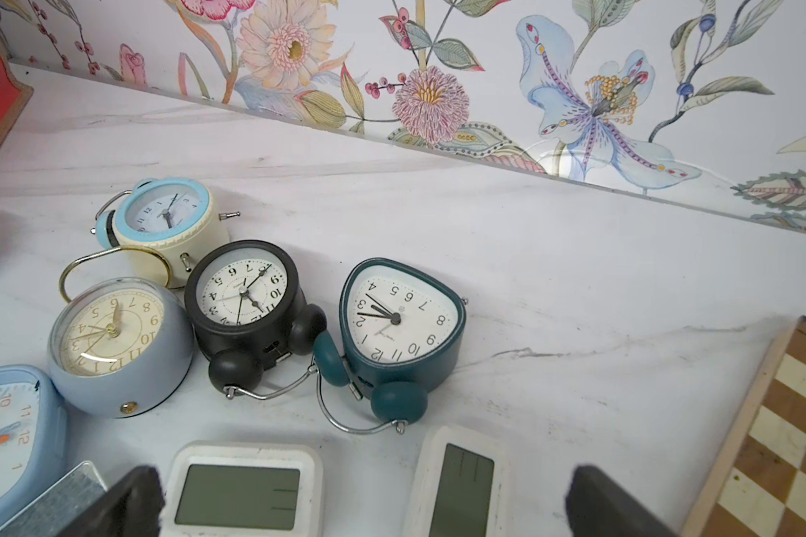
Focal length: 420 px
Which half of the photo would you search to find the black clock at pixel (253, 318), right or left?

left

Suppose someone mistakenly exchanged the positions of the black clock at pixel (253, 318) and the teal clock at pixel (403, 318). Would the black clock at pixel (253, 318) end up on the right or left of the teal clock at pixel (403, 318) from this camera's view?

right

